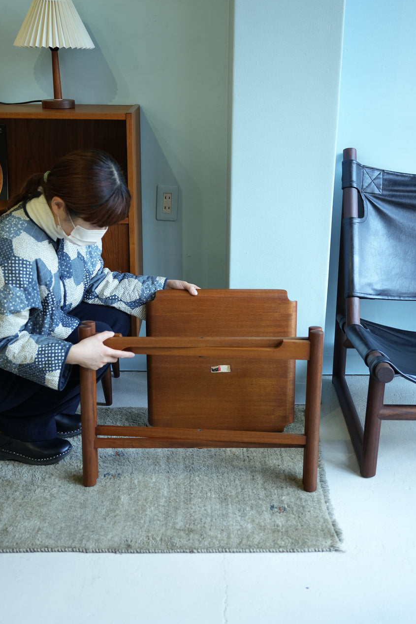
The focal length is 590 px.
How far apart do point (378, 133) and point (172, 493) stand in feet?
4.59

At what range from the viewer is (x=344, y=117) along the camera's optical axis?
2.07 metres

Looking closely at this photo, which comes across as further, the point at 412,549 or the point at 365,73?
the point at 365,73

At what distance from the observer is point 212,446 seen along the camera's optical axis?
1605 mm

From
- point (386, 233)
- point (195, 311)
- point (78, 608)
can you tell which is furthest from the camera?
point (386, 233)

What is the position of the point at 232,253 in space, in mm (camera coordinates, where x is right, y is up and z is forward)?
(80, 191, 1949)

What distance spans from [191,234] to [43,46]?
801 millimetres

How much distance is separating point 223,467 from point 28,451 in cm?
57

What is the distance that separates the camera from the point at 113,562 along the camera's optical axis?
1.37m

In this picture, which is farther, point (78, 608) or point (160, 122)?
point (160, 122)

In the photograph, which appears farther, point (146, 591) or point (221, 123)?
point (221, 123)

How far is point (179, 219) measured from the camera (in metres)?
2.23

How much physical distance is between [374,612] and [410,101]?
1615 mm

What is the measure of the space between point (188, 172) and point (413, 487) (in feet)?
4.30

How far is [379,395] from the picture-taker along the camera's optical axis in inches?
64.7

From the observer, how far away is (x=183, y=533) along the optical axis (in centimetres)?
145

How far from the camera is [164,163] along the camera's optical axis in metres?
2.18

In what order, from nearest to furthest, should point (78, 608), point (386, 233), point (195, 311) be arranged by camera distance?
point (78, 608) < point (195, 311) < point (386, 233)

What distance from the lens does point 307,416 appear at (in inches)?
62.4

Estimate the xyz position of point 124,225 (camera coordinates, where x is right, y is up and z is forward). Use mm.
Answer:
(-277, 287, 1978)

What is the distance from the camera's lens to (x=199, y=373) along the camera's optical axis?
1714 millimetres

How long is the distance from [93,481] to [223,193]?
114cm

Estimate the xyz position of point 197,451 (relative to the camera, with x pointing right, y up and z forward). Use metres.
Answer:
(-0.03, -0.43, 1.81)
